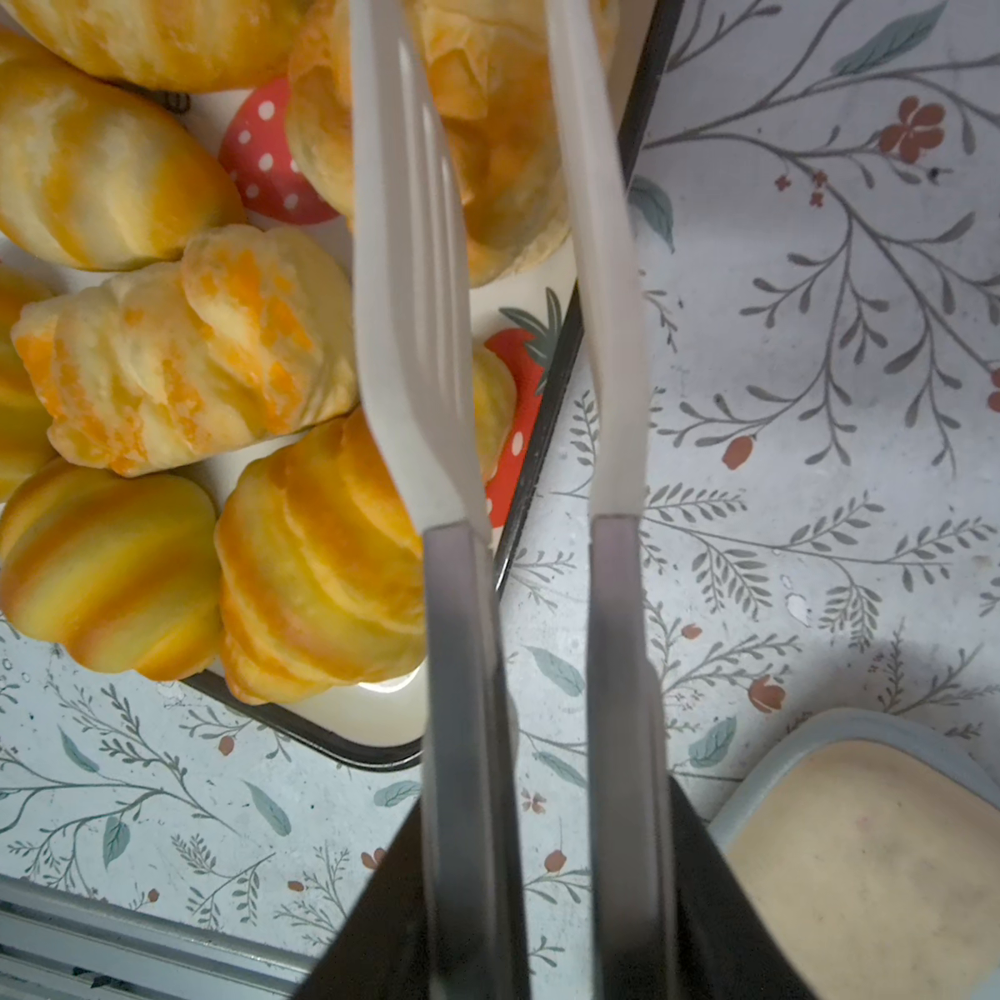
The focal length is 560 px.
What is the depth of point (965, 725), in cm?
18.3
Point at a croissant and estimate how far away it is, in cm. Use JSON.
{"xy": [85, 172], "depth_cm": 17.1}
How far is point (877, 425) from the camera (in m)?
0.172
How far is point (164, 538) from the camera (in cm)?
19.7
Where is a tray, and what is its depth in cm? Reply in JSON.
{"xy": [362, 723], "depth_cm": 22.1}
